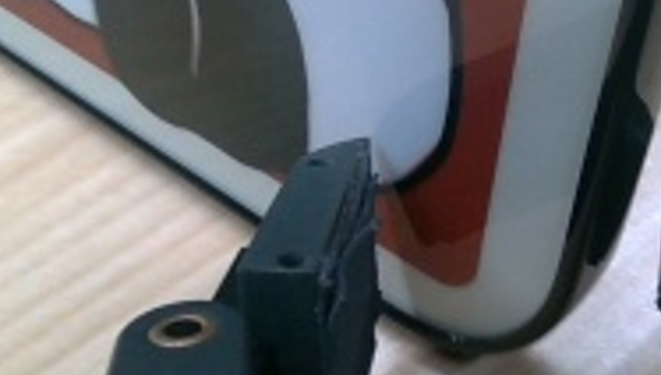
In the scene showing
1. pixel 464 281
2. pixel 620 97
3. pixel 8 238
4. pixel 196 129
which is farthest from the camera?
pixel 8 238

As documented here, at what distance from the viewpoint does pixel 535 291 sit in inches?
3.57

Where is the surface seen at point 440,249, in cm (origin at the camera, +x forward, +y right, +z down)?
(9.7, 1.4, 0.8)

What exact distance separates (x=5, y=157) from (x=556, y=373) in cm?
11.8

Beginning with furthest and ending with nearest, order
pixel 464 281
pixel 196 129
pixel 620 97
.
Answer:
pixel 196 129
pixel 464 281
pixel 620 97

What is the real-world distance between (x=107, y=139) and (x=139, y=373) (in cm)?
10.4

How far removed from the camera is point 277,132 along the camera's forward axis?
0.363 ft

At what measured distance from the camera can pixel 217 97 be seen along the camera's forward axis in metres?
0.120

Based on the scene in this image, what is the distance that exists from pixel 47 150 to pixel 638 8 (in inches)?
5.06

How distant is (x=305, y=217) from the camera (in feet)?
0.260

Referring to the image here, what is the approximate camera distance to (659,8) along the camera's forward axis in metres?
0.070

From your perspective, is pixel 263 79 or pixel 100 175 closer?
pixel 263 79

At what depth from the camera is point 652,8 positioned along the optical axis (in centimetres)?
6.9

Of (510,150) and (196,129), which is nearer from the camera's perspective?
(510,150)

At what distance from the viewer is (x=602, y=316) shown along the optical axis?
0.115 metres

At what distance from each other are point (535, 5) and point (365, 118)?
29 mm

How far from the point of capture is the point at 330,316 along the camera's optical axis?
74 millimetres

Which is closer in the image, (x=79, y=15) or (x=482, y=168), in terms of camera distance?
(x=482, y=168)

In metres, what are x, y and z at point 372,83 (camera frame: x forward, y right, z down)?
(0.093, 0.005, -0.013)

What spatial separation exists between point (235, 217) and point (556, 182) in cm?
7.2

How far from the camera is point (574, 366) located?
11.2cm

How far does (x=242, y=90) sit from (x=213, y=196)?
38 millimetres

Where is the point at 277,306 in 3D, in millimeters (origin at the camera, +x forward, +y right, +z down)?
(72, -5, 11)
